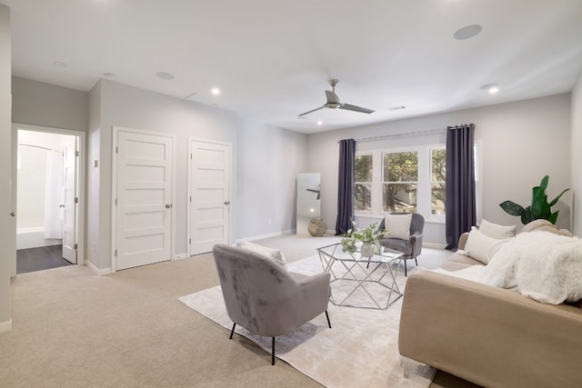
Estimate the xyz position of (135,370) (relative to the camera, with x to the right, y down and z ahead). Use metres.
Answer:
(-1.11, 1.26, 1.96)

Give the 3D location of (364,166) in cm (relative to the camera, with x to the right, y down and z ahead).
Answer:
(186, -69, 700)

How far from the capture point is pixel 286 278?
1973 millimetres

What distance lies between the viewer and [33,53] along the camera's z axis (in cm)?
323

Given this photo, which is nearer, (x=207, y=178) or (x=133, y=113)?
(x=133, y=113)

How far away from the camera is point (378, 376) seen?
1871 millimetres

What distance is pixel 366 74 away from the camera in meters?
3.78

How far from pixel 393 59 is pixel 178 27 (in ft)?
7.97

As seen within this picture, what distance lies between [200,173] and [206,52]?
94.2 inches

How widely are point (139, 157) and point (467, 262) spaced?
15.7 feet

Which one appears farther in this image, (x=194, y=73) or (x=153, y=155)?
(x=153, y=155)

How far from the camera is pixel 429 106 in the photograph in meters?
5.22

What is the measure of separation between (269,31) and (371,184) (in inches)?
192

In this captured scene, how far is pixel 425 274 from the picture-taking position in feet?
5.87

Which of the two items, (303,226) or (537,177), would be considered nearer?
(537,177)

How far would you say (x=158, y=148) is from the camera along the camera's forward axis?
456cm

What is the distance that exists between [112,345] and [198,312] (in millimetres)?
784

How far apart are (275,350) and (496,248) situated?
2547 millimetres

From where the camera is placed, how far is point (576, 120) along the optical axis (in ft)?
12.5

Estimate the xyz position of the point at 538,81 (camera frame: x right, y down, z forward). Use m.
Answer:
(3.55, -1.62, 3.95)

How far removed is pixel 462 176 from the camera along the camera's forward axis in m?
5.30

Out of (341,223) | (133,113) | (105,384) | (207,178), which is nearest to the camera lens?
(105,384)

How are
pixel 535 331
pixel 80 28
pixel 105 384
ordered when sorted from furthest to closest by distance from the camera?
pixel 80 28, pixel 105 384, pixel 535 331
